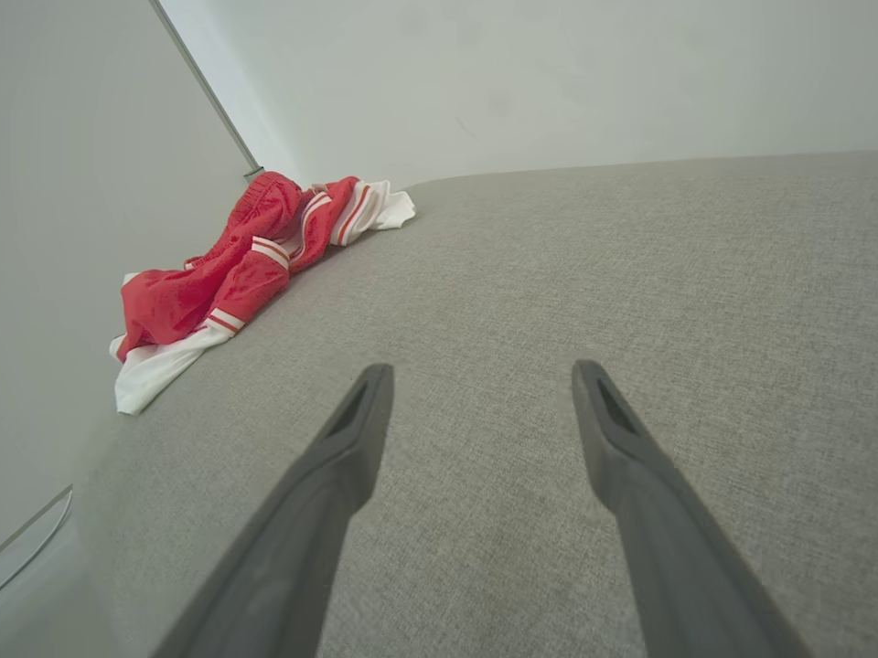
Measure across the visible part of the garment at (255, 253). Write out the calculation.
Real size ≈ 29.0 cm
Edge pixels: (114, 354), (359, 180)
Size in the image = √((359 - 114)² + (354 - 180)²) = 301 px
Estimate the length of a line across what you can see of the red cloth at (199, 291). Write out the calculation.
Real size ≈ 26.9 cm
Edge pixels: (118, 358), (335, 182)
Size in the image = √((335 - 118)² + (358 - 182)²) = 279 px
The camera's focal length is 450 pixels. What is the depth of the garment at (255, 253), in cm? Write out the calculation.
Depth = focal length × real size / size in the image = 450 × 29.0 / 301 = 43.4 cm
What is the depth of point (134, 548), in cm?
24.6
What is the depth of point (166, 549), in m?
0.233
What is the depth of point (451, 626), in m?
0.145
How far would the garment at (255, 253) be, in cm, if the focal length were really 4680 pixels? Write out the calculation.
Depth = focal length × real size / size in the image = 4680 × 29.0 / 301 = 450.9 cm
